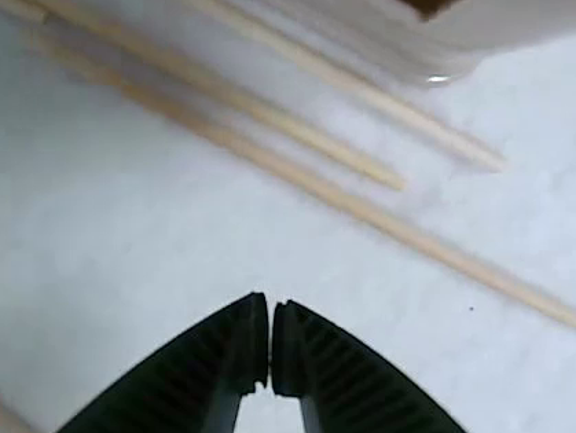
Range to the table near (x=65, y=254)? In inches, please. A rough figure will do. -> 8
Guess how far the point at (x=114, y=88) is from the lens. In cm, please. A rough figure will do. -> 19
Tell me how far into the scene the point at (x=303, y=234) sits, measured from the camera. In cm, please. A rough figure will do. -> 20
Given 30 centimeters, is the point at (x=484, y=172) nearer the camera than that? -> Yes
